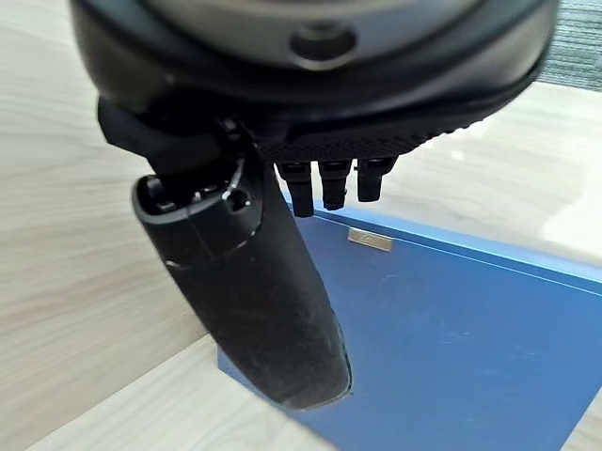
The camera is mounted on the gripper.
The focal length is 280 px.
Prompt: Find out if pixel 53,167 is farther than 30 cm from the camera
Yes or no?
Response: No.

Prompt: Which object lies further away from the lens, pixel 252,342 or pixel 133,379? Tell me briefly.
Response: Between pixel 133,379 and pixel 252,342, the one that lies farther from the camera is pixel 133,379.

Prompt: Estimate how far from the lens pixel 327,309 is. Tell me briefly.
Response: The camera is separated from pixel 327,309 by 8.5 cm.

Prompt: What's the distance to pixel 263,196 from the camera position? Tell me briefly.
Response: Pixel 263,196 lies at roughly 6.3 cm from the camera.

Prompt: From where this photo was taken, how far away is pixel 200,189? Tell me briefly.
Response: Along the camera's viewing axis, pixel 200,189 is 6.0 cm out.

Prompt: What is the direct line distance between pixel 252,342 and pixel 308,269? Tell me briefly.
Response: A string stretched from pixel 252,342 to pixel 308,269 would measure 2.4 cm.

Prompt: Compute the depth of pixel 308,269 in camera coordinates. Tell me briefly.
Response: Pixel 308,269 has a depth from the camera of 7.6 cm.

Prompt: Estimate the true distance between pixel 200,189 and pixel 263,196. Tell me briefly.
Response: The distance separating pixel 200,189 and pixel 263,196 is roughly 1.3 cm.

